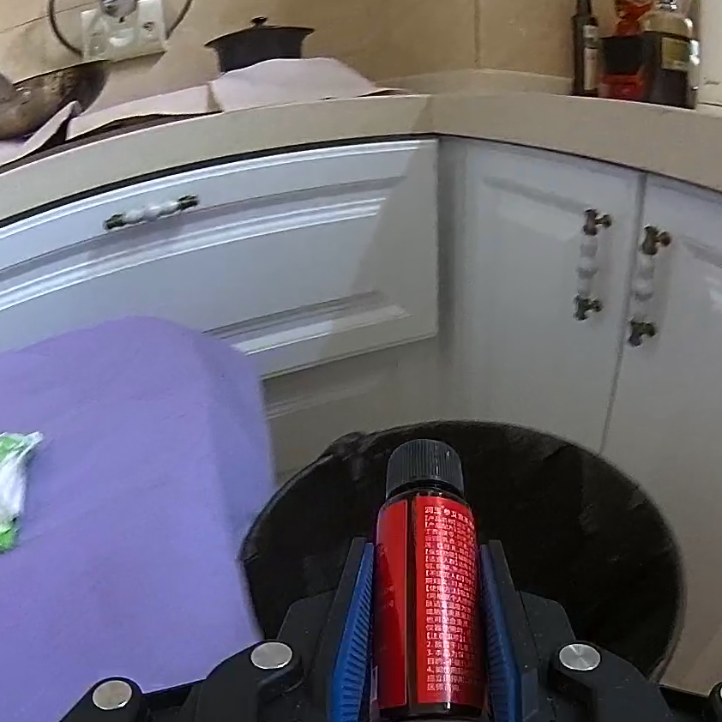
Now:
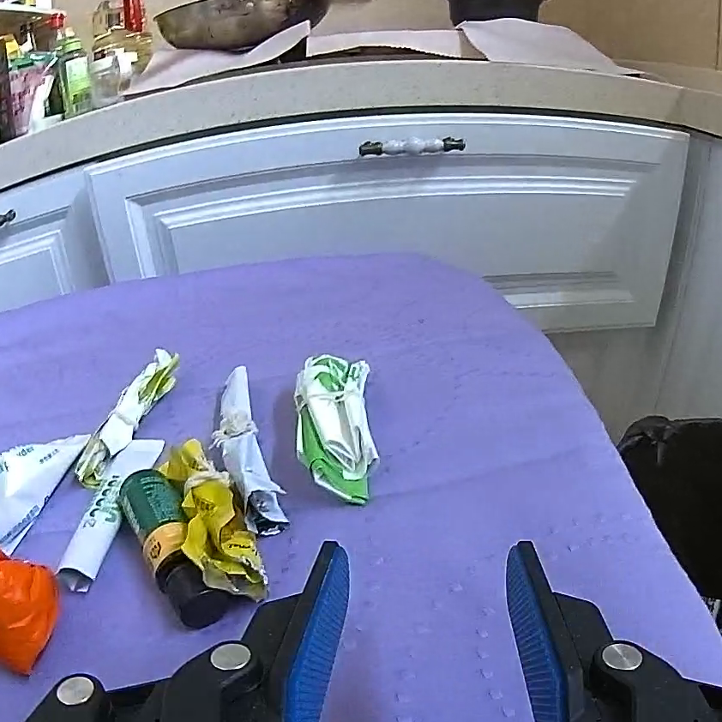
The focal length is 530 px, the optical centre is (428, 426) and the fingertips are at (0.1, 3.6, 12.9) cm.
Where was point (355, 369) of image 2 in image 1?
[26, 439]
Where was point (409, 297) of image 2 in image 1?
[113, 360]
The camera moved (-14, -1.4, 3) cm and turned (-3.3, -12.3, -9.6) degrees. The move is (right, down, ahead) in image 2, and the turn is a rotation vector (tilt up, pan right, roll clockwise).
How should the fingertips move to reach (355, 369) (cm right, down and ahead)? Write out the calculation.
Same point in image 1: (26, 439)
Lens distortion: too large to triangulate
Depth: about 25.3 cm
Right of the camera = (x - centre x) * depth / focal length = (355 - 428) * 25.3 / 530 = -3.5 cm
Down from the camera = (y - centre y) * depth / focal length = (369 - 426) * 25.3 / 530 = -2.7 cm
From the fingertips = (right, down, depth) - fingertips = (-3.5, -2.7, 25.3) - (0.1, 3.6, 12.9) = (-3.6, -6.3, 12.4) cm
Between the fingers? no
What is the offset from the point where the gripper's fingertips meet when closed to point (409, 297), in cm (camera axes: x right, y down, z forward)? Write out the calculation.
Same point in image 1: (113, 360)
Lens distortion: too large to triangulate
Depth: about 36.0 cm
Right of the camera: about -1.3 cm
Down from the camera: about -9.0 cm
From the fingertips = (right, down, depth) - fingertips = (-1.3, -9.0, 36.0) - (0.1, 3.6, 12.9) = (-1.4, -12.6, 23.1) cm
Between the fingers? no
